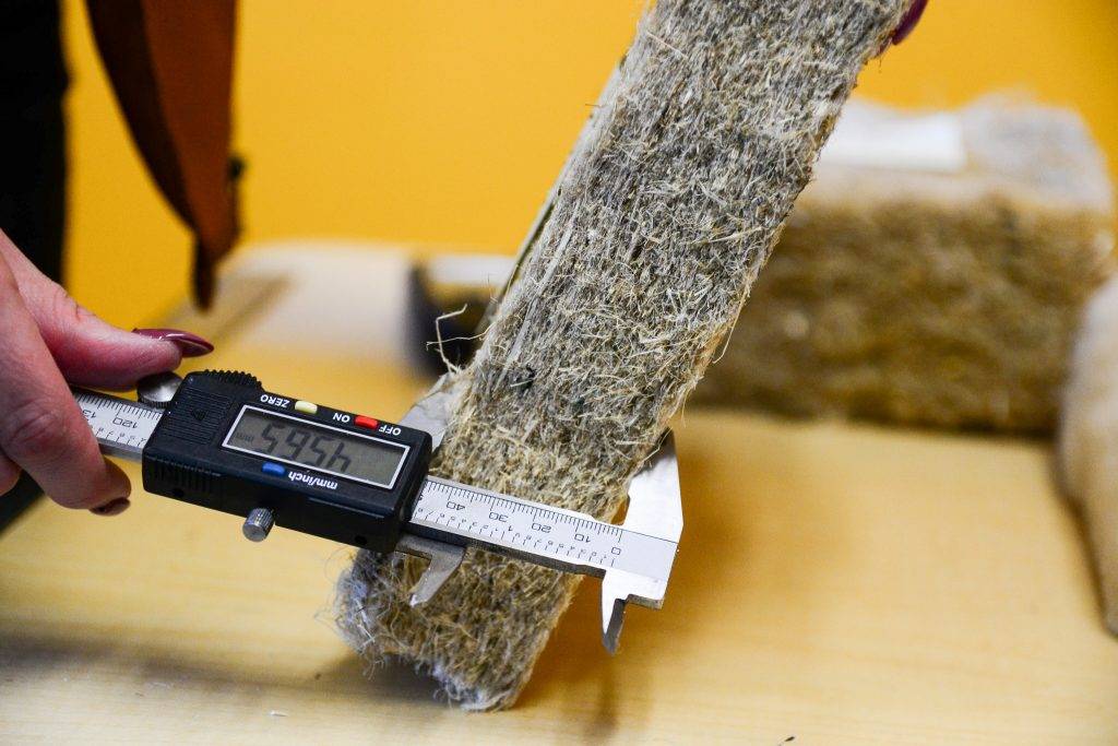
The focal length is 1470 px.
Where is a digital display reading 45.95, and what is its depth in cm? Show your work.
Position in the image: (316, 448)
Opposite edges: (233, 427), (399, 465)
Size in pixels = sqrt((399 - 233)**2 + (465 - 427)**2) = 170 px
True size ~ 4.0 cm
Depth = focal length * true size / size in pixels = 1470 * 4.0 / 170 = 34.6 cm
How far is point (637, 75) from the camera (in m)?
0.357
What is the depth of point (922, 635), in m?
0.436
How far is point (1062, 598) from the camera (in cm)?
46.1
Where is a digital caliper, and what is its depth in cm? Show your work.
Position in the image: (373, 483)
Opposite edges: (79, 403), (673, 559)
Size in pixels = sqrt((673 - 79)**2 + (559 - 403)**2) = 614 px
True size ~ 14.5 cm
Depth = focal length * true size / size in pixels = 1470 * 14.5 / 614 = 34.7 cm
